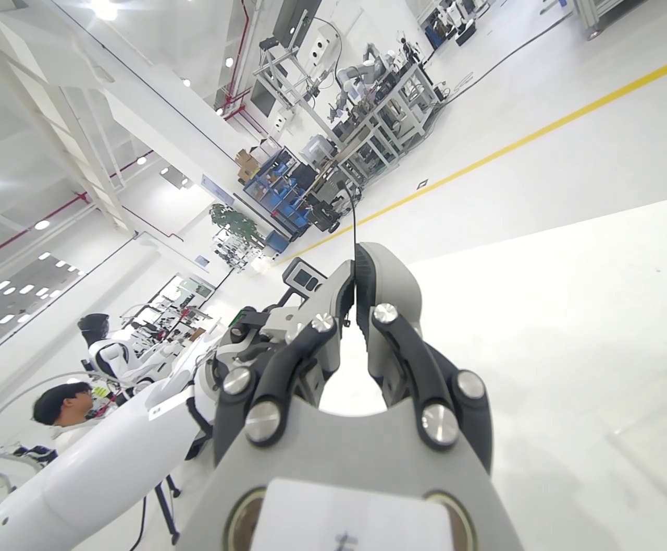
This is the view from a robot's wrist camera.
Estimate the distance between the camera and the point at (334, 119). Roughly is fine.
=> Roughly 3.9 m
Which object has the greater depth, the point at (626, 168) or the point at (395, 280)?
=> The point at (626, 168)
Please tell me the depth of the point at (293, 189) as seen from the camera. Roughly is fine.
=> Roughly 4.8 m
Is the camera more than 0.7 m away from the point at (460, 225)?
=> Yes
